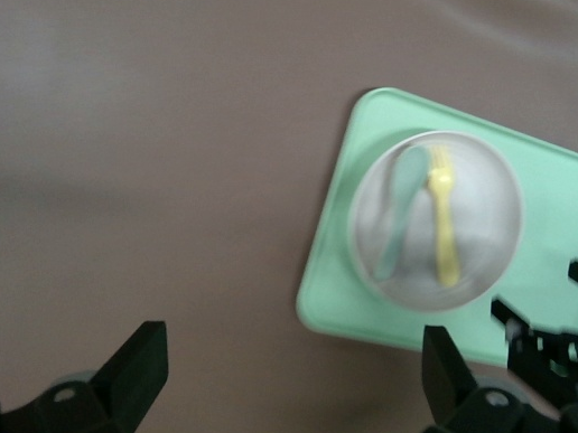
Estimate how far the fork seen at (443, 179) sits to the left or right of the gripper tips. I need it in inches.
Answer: Right 5.3 in
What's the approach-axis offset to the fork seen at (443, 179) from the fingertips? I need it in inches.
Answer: ~11.6 in
